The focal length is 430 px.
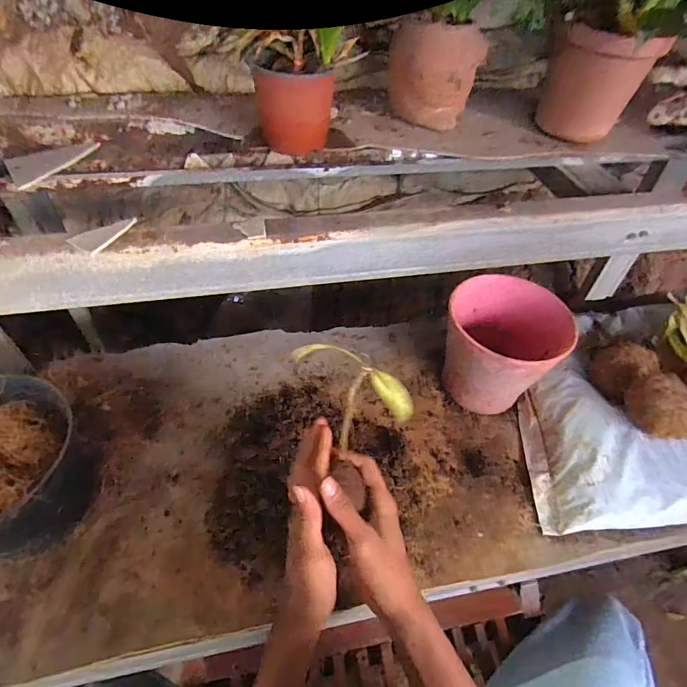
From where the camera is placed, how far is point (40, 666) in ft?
1.290

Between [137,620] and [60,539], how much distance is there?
12.6 cm

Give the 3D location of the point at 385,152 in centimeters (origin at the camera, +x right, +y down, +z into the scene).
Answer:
(6.2, -27.8, 62.0)

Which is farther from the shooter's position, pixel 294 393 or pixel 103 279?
pixel 294 393

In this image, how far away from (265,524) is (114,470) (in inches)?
7.63

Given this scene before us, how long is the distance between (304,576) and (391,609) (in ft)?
0.258

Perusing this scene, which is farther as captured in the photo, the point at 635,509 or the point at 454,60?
the point at 454,60

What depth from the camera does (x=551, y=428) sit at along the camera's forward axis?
1.874ft

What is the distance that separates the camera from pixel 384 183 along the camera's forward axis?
0.924 metres

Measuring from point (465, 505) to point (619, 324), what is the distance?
0.411 m

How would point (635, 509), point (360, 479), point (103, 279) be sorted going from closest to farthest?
point (360, 479) < point (103, 279) < point (635, 509)

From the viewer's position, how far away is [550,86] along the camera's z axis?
0.647 meters

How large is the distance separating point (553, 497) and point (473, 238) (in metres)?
0.332

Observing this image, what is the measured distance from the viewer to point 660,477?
1.705ft

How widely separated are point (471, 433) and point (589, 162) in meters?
0.462

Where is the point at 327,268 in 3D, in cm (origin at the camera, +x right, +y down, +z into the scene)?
(-1.9, -8.8, 50.4)

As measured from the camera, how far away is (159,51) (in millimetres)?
689

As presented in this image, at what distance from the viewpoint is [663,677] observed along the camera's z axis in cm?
88.9

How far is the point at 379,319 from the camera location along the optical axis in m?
1.165

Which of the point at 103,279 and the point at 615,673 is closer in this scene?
the point at 103,279

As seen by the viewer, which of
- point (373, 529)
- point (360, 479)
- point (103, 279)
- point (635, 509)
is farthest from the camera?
point (635, 509)

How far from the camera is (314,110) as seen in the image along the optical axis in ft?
1.812

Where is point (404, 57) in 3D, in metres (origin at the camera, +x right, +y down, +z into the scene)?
(0.083, -0.393, 0.587)
